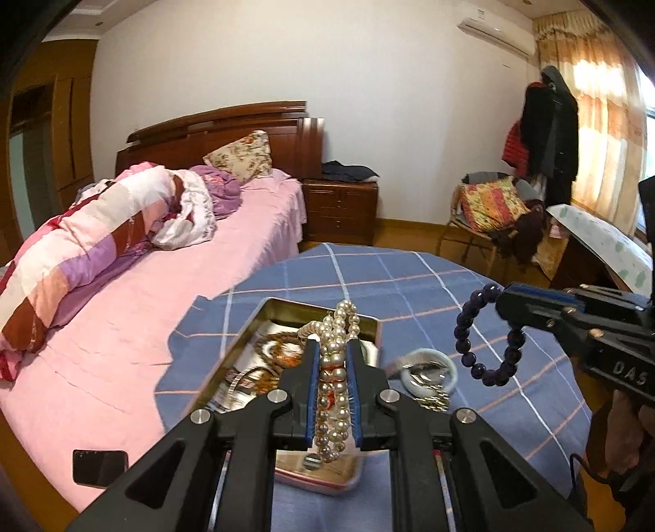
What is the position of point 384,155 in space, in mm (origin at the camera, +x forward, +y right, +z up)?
(1880, 454, 1057)

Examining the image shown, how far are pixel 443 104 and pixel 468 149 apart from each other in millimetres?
473

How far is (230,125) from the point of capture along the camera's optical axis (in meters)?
1.571

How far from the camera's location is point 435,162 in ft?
6.176

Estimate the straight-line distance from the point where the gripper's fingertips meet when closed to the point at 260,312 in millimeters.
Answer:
191

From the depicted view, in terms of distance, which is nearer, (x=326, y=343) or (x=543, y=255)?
(x=326, y=343)

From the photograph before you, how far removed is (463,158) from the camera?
183.3 centimetres

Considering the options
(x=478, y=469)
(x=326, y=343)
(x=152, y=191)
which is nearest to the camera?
(x=478, y=469)

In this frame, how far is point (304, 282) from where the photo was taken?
417mm

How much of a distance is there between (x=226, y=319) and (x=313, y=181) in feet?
5.154

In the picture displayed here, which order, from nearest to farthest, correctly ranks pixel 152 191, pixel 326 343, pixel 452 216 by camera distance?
pixel 326 343 → pixel 152 191 → pixel 452 216

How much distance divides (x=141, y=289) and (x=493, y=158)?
267.7 cm

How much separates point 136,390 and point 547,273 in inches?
105.32

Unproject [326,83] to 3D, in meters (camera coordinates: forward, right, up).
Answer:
(1.530, -0.025, 1.565)

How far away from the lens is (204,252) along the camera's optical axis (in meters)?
0.808

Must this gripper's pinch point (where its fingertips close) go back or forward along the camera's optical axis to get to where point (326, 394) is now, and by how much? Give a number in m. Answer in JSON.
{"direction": "back", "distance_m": 0.020}

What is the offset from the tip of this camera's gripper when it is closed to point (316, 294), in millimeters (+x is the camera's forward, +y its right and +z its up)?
(264, -21, 16)

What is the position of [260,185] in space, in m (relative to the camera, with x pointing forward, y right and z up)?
(1.495, -0.449, 0.624)

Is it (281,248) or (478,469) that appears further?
(281,248)

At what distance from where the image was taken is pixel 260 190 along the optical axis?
4.864 feet

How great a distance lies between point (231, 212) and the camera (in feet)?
3.703

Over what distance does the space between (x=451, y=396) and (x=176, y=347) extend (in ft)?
1.611

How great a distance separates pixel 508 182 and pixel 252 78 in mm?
2071

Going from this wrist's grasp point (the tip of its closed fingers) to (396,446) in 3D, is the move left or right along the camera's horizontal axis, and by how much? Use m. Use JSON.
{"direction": "right", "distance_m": 0.020}

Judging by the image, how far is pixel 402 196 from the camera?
2.086 meters

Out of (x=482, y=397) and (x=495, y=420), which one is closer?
(x=495, y=420)

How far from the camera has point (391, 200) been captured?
210.7 centimetres
